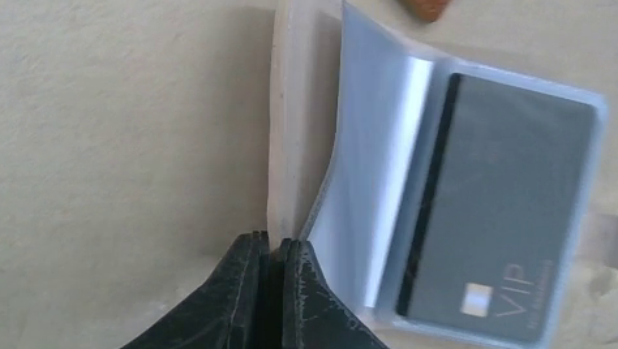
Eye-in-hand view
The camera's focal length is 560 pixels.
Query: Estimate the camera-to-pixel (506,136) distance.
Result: 19.1 centimeters or so.
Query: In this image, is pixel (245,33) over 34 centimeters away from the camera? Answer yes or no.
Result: No.
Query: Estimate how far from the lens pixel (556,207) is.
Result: I'd estimate 19.8 centimeters.
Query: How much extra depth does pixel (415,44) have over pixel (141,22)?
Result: The gap is 3.7 centimeters.
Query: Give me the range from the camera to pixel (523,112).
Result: That's 19.1 centimeters.
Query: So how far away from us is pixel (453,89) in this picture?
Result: Roughly 18.7 centimeters from the viewpoint.
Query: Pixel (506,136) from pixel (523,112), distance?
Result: About 1.0 centimeters apart.
